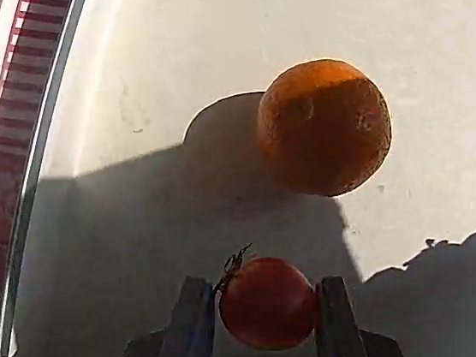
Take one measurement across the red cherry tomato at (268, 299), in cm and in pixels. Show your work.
Actual size ≈ 2.1 cm
Edge pixels: (268, 257), (268, 350)
Size in the image = 350 − 257 = 93 px
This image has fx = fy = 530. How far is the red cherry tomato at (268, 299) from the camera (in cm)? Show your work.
Depth = focal length × actual size / size in the image = 530 × 2.1 / 93 = 12.0 cm
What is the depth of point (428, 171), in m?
0.167
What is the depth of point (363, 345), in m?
0.094
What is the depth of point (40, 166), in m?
0.133
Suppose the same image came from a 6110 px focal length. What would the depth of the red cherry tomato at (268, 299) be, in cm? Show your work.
Depth = focal length × actual size / size in the image = 6110 × 2.1 / 93 = 138.0 cm
